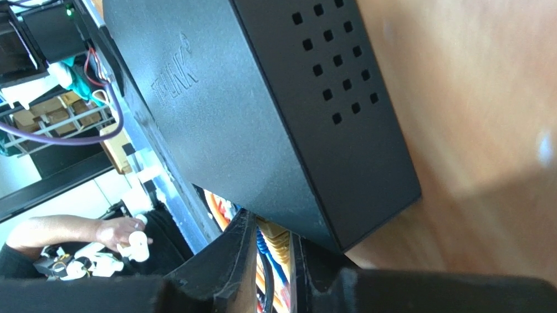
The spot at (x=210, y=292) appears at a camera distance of 62 millimeters.
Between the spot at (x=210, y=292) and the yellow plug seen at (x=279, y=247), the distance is 74 millimeters.
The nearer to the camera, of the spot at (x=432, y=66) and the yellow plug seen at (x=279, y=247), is the spot at (x=432, y=66).
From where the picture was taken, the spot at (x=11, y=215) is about 3654 millimeters away.
